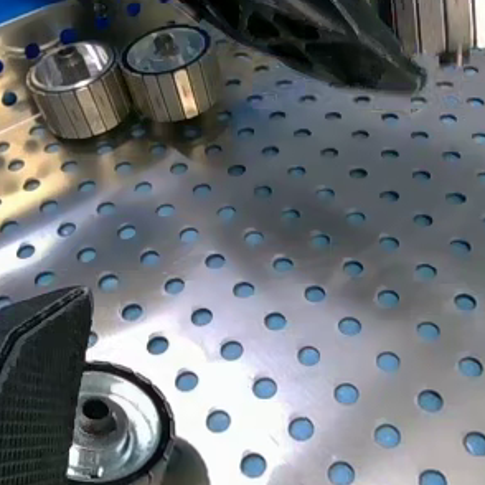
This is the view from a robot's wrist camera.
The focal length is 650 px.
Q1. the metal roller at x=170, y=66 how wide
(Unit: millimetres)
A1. 34 mm

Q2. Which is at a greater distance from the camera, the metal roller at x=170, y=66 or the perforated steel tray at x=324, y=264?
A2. the metal roller

